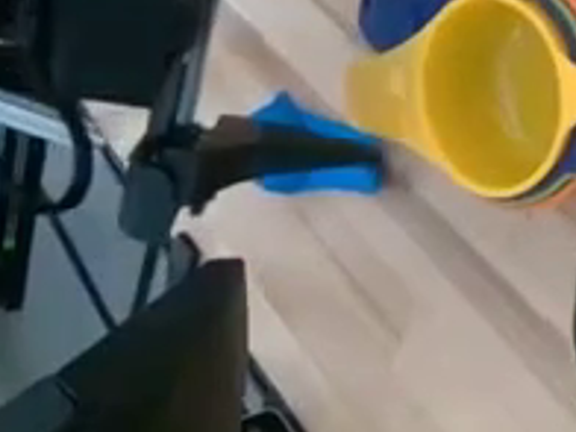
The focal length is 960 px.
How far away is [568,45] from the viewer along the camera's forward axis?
30.0cm

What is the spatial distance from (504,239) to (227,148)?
0.13 meters

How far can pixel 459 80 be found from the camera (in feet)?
1.15

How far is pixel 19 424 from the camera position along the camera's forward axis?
69mm

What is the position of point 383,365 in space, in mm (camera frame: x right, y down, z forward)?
(50, 76, 498)

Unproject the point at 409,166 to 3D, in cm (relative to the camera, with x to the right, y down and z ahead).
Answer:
(5.9, -2.5, 45.8)

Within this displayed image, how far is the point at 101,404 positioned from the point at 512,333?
36.5cm

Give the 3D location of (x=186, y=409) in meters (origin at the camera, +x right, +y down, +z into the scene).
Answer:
(-0.008, 0.016, 0.079)

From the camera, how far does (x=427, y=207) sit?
17.80 inches

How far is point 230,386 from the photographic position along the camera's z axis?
96mm

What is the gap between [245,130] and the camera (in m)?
0.39

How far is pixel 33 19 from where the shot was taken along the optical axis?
1.094 feet

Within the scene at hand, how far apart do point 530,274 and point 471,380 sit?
0.219ft

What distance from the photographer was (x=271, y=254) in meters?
0.57

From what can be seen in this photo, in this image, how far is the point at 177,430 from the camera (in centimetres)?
7.6
